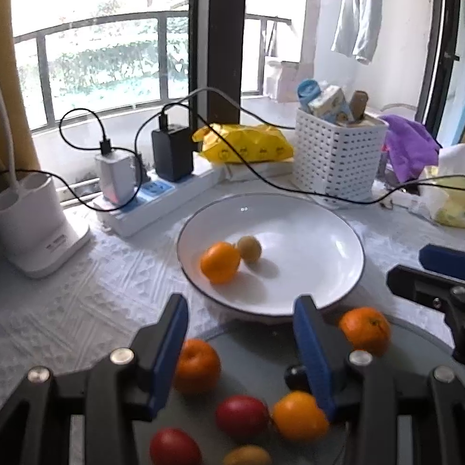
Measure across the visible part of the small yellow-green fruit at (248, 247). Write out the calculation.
Actual span ≈ 2.7 cm
Endpoints: (244, 236), (255, 263)
Apparent span = sqrt((255 - 244)^2 + (263 - 236)^2) = 29 px
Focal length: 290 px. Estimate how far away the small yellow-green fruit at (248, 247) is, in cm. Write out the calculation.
Distance from the camera = focal length * actual span / apparent span = 290 * 2.7 / 29 = 27.0 cm
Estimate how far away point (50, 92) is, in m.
0.343
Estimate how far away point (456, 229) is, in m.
0.332
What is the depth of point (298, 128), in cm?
36.1
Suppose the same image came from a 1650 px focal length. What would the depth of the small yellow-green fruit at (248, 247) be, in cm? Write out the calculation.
Distance from the camera = focal length * actual span / apparent span = 1650 * 2.7 / 29 = 153.6 cm
